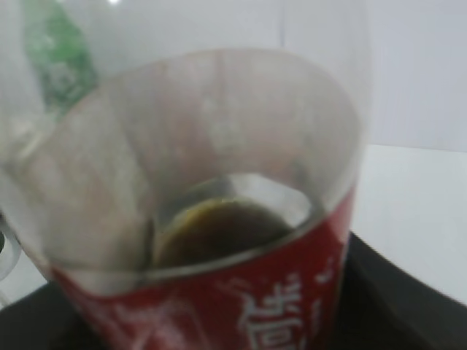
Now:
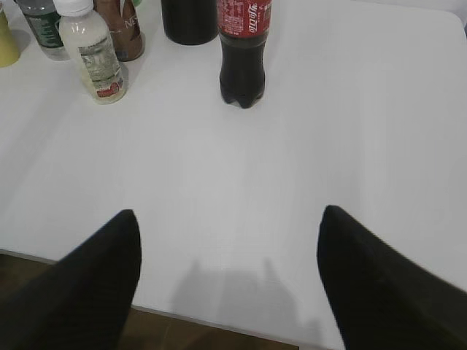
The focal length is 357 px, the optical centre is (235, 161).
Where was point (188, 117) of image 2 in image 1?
out of view
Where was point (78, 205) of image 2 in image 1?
out of view
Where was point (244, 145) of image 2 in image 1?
out of view
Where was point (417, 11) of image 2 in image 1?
out of view
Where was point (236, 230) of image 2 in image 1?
out of view
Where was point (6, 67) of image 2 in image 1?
out of view
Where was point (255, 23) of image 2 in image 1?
out of view
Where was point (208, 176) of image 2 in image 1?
out of view
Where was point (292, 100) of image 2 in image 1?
out of view
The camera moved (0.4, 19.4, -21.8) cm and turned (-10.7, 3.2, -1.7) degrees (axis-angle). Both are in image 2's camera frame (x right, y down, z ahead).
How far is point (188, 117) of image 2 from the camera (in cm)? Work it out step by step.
In image 1: out of view, so can't triangulate
Estimated depth ≈ 46.1 cm
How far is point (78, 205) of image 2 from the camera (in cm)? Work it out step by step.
In image 1: out of view, so can't triangulate
Estimated depth ≈ 38.6 cm
